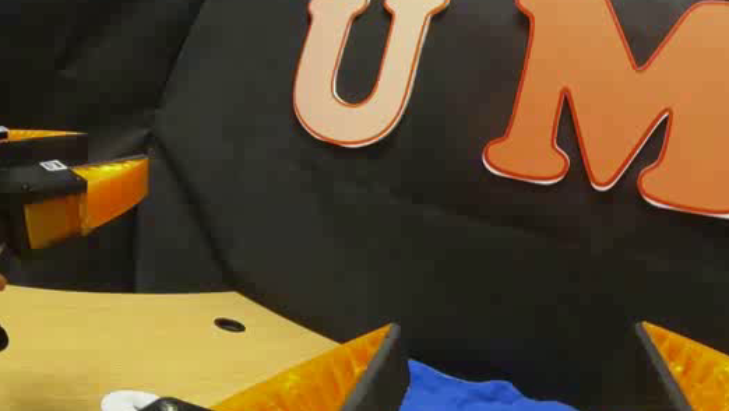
Looking at point (612, 189) and point (489, 164), the camera sits closer to point (612, 189).
Looking at point (577, 122) and point (439, 220), the camera sits closer to point (577, 122).
Looking at point (263, 34) and point (435, 333), the camera sits closer to point (435, 333).
